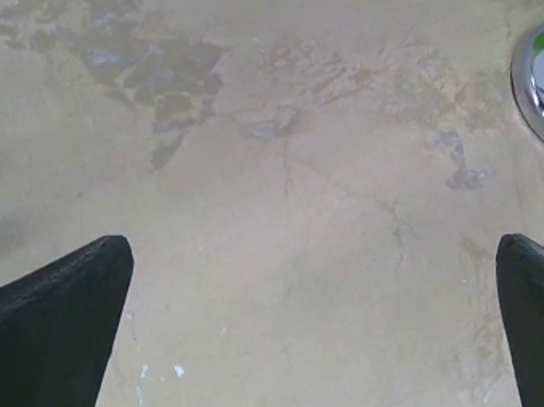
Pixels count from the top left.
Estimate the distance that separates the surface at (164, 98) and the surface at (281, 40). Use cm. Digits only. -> 11.1
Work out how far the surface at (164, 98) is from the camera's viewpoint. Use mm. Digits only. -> 481
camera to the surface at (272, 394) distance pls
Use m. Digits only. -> 0.434
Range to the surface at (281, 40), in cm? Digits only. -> 51.7
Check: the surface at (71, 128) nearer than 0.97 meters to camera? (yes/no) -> Yes
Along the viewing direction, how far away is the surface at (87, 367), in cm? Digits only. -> 13.1
